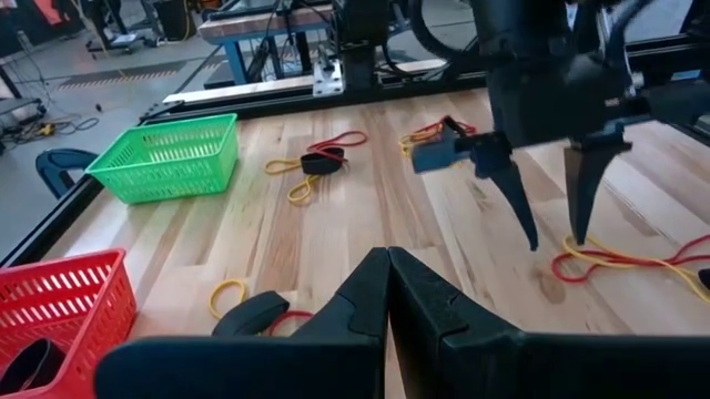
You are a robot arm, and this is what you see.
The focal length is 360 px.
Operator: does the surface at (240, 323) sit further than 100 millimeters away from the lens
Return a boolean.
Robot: True
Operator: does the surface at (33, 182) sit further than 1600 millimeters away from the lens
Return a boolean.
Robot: True
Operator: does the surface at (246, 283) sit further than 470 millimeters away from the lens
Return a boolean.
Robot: False
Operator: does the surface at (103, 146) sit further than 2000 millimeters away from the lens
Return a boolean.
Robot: True
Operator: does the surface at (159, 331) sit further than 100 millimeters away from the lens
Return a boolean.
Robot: True
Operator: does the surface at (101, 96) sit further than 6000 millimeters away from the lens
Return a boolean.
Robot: False
